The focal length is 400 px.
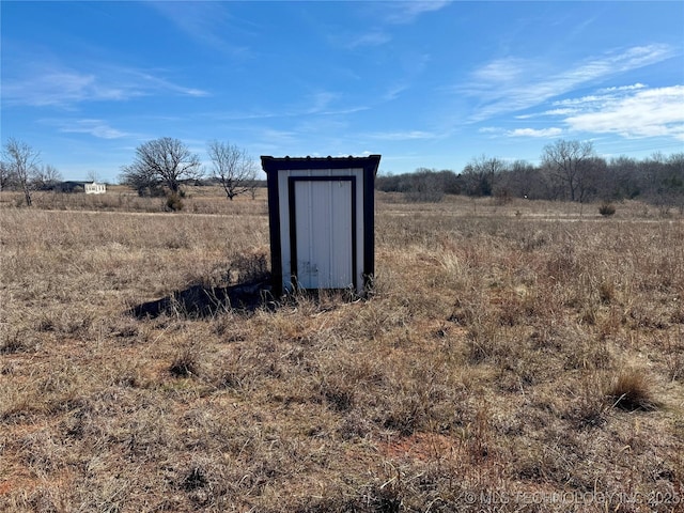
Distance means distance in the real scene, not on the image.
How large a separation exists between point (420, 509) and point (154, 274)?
675 cm

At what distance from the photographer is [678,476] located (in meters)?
2.23

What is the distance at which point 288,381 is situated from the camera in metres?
3.55

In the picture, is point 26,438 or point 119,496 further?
point 26,438

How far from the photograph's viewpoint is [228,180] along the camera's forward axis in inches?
1993

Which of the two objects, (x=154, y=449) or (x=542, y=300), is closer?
(x=154, y=449)

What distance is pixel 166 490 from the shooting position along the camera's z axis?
2.28m

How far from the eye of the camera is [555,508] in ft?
6.77

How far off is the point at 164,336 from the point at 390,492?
134 inches

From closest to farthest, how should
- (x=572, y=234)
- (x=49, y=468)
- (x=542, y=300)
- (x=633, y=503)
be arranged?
(x=633, y=503) → (x=49, y=468) → (x=542, y=300) → (x=572, y=234)

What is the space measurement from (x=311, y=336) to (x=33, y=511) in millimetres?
2755

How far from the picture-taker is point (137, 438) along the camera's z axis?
8.90ft

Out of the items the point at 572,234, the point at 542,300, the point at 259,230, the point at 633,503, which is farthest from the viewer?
the point at 259,230

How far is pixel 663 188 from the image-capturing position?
36.2 metres

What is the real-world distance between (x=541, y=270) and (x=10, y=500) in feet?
24.3

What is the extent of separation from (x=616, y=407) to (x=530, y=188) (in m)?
52.5

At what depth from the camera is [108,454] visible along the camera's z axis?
2561 mm

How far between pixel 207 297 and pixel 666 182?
150 ft

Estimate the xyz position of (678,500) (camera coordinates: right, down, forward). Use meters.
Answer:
(1.75, 1.27, 2.09)

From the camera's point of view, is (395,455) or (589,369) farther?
(589,369)

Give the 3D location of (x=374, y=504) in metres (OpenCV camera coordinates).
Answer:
(0.17, 1.31, 2.12)

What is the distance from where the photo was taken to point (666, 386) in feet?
11.3

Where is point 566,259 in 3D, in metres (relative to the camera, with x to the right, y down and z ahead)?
(4.26, 0.05, 7.62)
